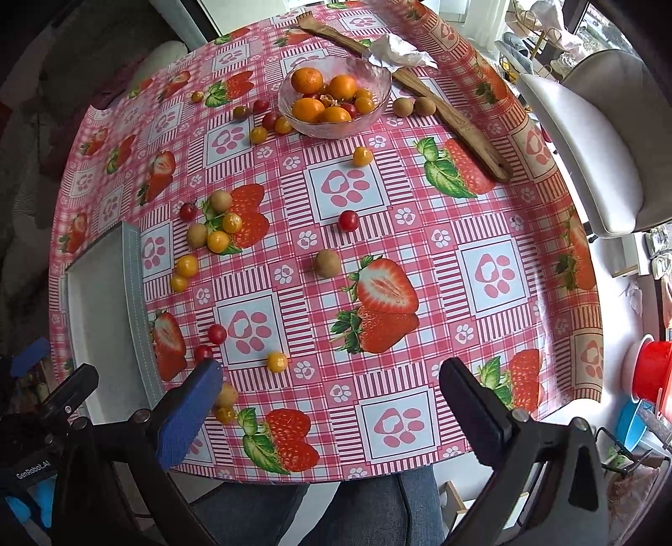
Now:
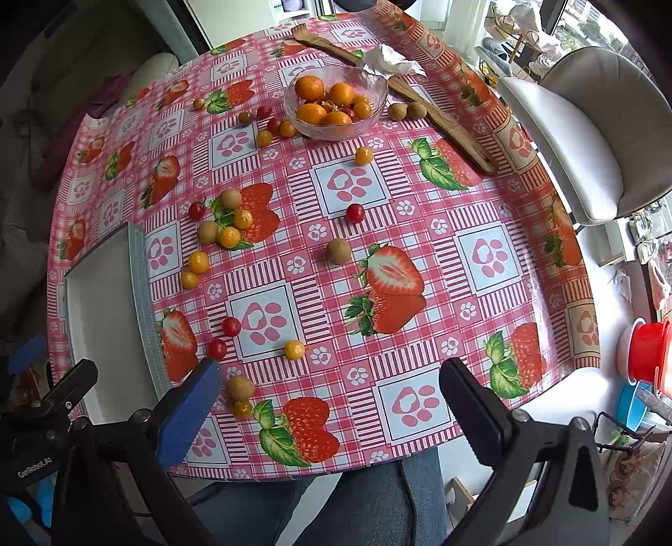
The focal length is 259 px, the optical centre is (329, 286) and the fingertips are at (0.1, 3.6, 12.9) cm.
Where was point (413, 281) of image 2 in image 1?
[407, 298]
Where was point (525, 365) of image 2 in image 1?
[521, 393]
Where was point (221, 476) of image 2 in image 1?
[206, 474]
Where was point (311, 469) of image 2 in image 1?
[290, 477]
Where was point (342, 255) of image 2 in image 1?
[331, 267]
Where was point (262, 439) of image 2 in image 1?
[245, 444]
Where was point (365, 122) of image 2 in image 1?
[365, 118]
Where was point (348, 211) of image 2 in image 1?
[341, 218]
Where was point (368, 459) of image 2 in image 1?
[347, 474]
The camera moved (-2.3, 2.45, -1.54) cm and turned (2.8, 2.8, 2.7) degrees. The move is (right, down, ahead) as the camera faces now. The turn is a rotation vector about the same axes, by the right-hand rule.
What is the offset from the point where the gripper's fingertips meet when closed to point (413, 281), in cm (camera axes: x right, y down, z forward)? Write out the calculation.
Same point in image 1: (407, 298)
Lens distortion: small
Without the rotation = (407, 298) rotated by (-2.8, -2.8, -2.7) degrees = (394, 307)
Parallax in y = 307 - 281 = 26 px
Pixels from centre = 307 - 286 = 21 px
Depth = (focal length * move down - pixels from centre * move ahead) / parallax = (259 * 2.45 - 21 * (-1.54)) / 26 = (634.55 - (-32.34)) / 26 = 666.89 / 26 = 25.6 cm
Right of the camera: about 8.7 cm
Down from the camera: about -0.6 cm
From the fingertips = (right, down, depth) - fingertips = (8.7, -0.6, 25.6) - (0.1, 3.6, 12.9) = (8.6, -4.2, 12.7) cm
Between the fingers? no
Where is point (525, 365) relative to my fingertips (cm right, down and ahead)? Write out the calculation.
Same point in image 1: (521, 393)
Lens distortion: too large to triangulate
Depth: about 21.7 cm
Right of the camera: about 21.8 cm
Down from the camera: about 8.7 cm
From the fingertips = (right, down, depth) - fingertips = (21.8, 8.7, 21.7) - (0.1, 3.6, 12.9) = (21.7, 5.1, 8.8) cm
Between the fingers? no
